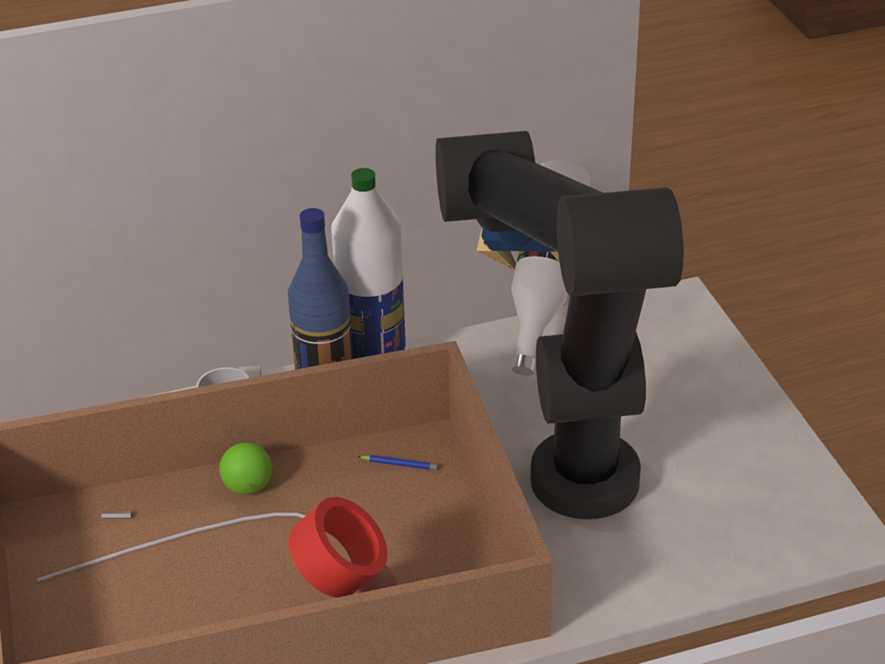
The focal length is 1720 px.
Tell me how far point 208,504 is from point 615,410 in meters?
0.52

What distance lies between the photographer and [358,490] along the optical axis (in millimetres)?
2126

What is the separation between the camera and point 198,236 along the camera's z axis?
2490 mm

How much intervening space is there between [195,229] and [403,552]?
26.57 inches

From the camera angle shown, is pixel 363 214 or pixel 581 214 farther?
pixel 363 214

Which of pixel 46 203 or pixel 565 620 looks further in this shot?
pixel 46 203

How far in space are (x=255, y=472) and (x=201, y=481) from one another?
94 mm

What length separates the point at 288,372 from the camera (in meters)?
2.12

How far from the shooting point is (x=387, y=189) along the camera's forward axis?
2.54 metres

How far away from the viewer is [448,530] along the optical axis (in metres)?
2.07

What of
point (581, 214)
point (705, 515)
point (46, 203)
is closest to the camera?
point (581, 214)

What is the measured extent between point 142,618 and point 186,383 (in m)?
0.72

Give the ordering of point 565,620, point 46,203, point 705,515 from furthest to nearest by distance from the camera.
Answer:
point 46,203 → point 705,515 → point 565,620

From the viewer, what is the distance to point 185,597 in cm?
199.2

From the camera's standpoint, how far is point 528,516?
1.92 metres

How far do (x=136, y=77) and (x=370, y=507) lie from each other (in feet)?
2.21

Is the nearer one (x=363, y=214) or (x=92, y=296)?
(x=363, y=214)

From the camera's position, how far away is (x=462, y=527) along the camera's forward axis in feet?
6.80

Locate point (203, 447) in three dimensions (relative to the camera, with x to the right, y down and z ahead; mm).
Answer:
(-298, 144, 2149)

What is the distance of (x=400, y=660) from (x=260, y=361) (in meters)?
0.86

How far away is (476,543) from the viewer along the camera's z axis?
205.2cm

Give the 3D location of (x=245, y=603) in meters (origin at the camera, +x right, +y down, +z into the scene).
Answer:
(-0.228, 0.314, 1.983)

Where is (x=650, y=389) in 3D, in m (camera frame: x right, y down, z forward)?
(0.274, 0.076, 2.271)
